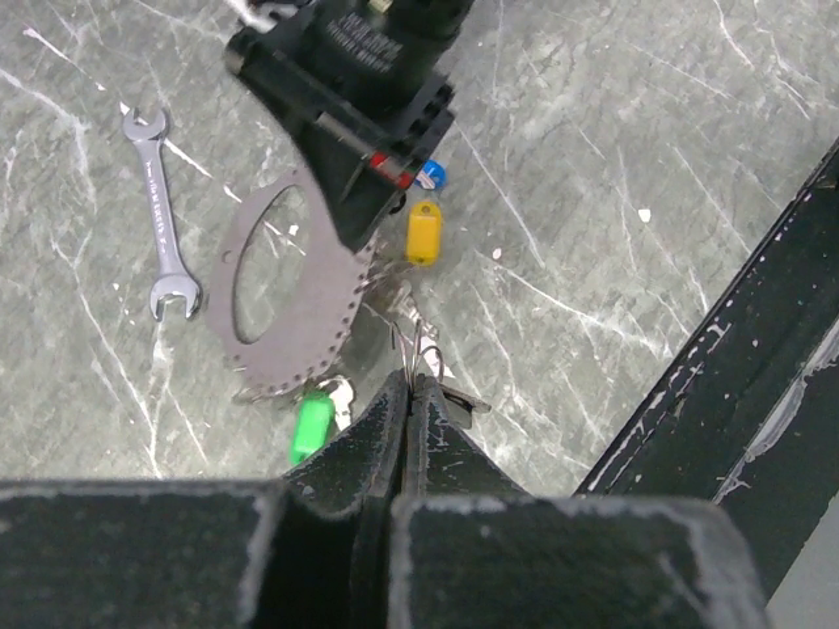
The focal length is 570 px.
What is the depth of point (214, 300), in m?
0.383
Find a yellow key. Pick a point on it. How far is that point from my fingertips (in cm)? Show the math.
Where the fingertips would meet: pixel (415, 384), depth ≈ 14.9 cm
Yellow key: pixel (426, 219), depth ≈ 36.8 cm
Ahead = object depth − fingertip depth = 36.8 − 14.9 = 21.9 cm
Right of the fingertips ≈ -0.2 cm
Down from the fingertips ≈ -8.1 cm
Distance = √(ahead² + right² + down²) = √(21.9² + (-0.2)² + (-8.1)²) = 23.4 cm
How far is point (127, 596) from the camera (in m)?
0.030
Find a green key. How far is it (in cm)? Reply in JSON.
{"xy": [319, 409], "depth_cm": 35.4}
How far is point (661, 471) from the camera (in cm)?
34.4
